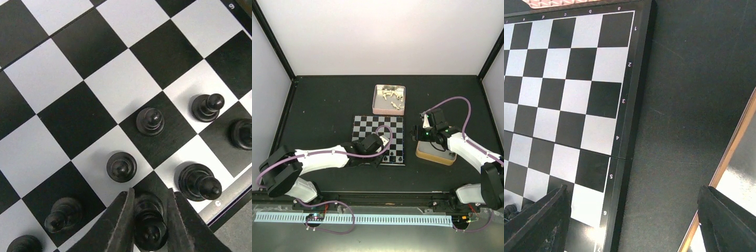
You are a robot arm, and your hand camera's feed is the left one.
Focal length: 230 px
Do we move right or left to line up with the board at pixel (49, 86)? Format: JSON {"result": "left"}
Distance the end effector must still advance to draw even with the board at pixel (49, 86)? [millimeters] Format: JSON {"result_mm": 50}
